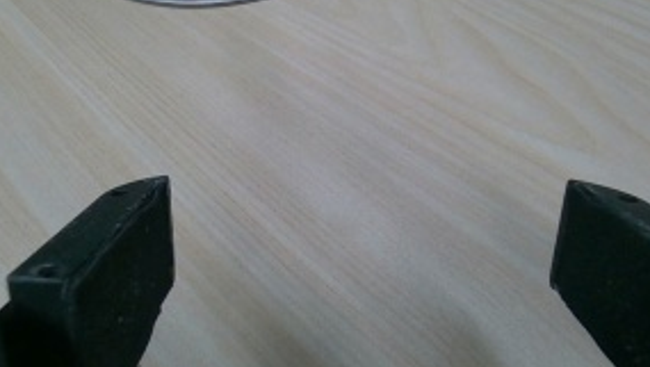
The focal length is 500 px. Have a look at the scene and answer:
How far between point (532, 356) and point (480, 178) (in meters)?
0.051

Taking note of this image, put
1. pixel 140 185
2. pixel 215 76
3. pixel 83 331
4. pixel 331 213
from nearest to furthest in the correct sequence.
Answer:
pixel 83 331 → pixel 140 185 → pixel 331 213 → pixel 215 76

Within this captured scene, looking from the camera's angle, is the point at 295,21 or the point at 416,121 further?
the point at 295,21

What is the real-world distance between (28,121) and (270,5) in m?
0.096

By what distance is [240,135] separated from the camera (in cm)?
15.8

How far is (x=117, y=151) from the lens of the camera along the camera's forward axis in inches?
6.11

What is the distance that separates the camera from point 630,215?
0.253 ft

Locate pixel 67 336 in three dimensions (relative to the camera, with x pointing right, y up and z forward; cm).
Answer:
(-3.2, -1.9, 6.1)

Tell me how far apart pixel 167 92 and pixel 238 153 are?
3.7cm

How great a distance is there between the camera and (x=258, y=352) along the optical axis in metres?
0.125

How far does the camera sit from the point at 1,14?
7.42 inches

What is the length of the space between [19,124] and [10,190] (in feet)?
0.086

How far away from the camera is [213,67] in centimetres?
17.3

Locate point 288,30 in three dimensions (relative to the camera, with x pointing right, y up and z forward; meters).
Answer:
(-0.014, 0.057, 0.182)

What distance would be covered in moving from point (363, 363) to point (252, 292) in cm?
3.4

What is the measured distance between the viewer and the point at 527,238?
0.459 ft

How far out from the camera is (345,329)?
0.127 metres

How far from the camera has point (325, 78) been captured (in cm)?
17.0

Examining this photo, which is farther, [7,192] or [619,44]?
[619,44]

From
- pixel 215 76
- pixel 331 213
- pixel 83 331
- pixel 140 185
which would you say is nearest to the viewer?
pixel 83 331

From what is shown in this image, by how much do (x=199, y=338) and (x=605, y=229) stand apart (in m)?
0.095

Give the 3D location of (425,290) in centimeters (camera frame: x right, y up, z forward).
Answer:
(2.6, -2.8, 13.3)

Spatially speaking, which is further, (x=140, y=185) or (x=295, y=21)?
(x=295, y=21)
